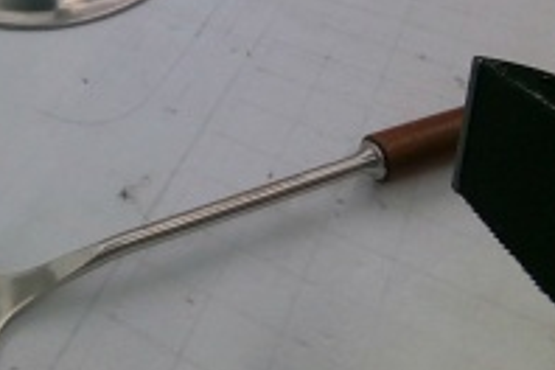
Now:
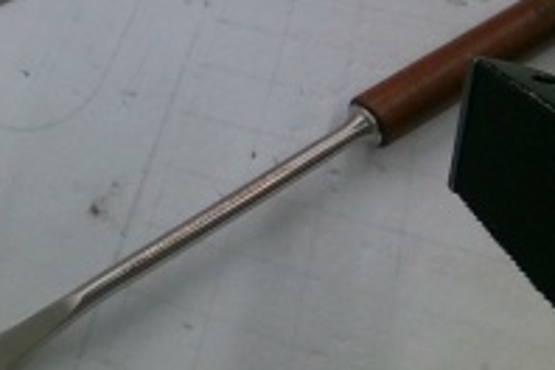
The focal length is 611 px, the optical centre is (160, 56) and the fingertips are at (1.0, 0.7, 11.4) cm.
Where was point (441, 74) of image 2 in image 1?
[445, 128]
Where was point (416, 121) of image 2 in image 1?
[417, 168]
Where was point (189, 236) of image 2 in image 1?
[204, 220]
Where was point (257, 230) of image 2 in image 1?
[263, 234]
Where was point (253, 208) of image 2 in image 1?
[262, 209]
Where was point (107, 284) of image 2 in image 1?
[125, 244]
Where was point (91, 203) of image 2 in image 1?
[122, 188]
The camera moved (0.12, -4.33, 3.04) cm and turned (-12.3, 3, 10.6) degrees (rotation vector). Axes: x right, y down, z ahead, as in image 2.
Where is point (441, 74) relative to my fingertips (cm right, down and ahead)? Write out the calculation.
Match in image 1: (445, 128)
Lens distortion: small
Corrected for the turn = (445, 128) rotated by (12.3, -3, -10.6) degrees = (405, -53)
Parallax in y = -53 - 74 = -127 px
Pixels from centre = -53 - 56 = -109 px
Depth = (focal length × move down - pixels from centre × move ahead) / parallax = (611 × (-4.33) - (-109) × 3.04) / (-127) = (-2645.63 - (-331.36)) / (-127) = -2314.27 / (-127) = 18.2 cm
Right of the camera = (x - centre x) × depth / focal length = (441 - 160) × 18.2 / 611 = 8.4 cm
Down from the camera = (y - centre y) × depth / focal length = (74 - 56) × 18.2 / 611 = 0.5 cm
Offset = (right, down, depth) - fingertips = (8.4, 0.5, 18.2) - (1.0, 0.7, 11.4) = (7.4, -0.2, 6.8) cm
Between the fingers? no
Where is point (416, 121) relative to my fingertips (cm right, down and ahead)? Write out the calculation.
Match in image 1: (417, 168)
Lens distortion: small
Corrected for the turn = (417, 168) rotated by (12.3, -3, -10.6) degrees = (382, -9)
Parallax in y = -9 - 121 = -130 px
Pixels from centre = -9 - 56 = -65 px
Depth = (focal length × move down - pixels from centre × move ahead) / parallax = (611 × (-4.33) - (-65) × 3.04) / (-130) = (-2645.63 - (-197.6)) / (-130) = -2448.03 / (-130) = 18.8 cm
Right of the camera = (x - centre x) × depth / focal length = (416 - 160) × 18.8 / 611 = 7.9 cm
Down from the camera = (y - centre y) × depth / focal length = (121 - 56) × 18.8 / 611 = 2.0 cm
Offset = (right, down, depth) - fingertips = (7.9, 2.0, 18.8) - (1.0, 0.7, 11.4) = (6.9, 1.3, 7.4) cm
Between the fingers? no
